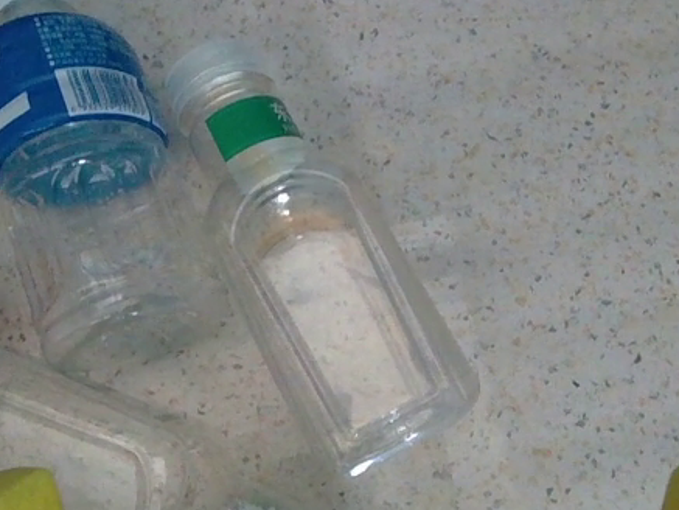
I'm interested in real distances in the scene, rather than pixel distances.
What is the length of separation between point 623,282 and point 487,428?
86mm

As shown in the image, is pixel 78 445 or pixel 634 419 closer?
pixel 78 445

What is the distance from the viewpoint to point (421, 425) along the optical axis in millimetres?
187

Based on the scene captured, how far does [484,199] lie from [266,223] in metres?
0.107

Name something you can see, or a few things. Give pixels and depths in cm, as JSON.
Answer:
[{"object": "blue-labelled bottle", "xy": [69, 125], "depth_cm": 20.4}, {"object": "barcode", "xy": [100, 90], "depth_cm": 21.1}]

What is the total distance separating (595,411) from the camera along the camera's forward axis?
24.0 centimetres

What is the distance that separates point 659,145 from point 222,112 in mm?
193

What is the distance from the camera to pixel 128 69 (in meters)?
0.228

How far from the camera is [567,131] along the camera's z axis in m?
0.273

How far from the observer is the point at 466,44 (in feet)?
0.931

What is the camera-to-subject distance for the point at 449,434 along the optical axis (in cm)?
23.7

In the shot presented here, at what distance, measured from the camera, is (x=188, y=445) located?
19.2 cm

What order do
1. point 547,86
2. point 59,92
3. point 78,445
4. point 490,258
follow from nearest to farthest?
1. point 78,445
2. point 59,92
3. point 490,258
4. point 547,86

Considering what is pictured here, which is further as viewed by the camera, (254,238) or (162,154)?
(162,154)

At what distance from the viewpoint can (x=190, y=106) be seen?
0.226 m

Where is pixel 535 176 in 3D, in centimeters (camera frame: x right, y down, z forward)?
(8.6, -3.4, 26.7)

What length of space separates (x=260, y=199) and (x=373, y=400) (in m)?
0.075

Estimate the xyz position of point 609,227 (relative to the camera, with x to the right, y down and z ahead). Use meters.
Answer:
(0.117, -0.012, 0.261)
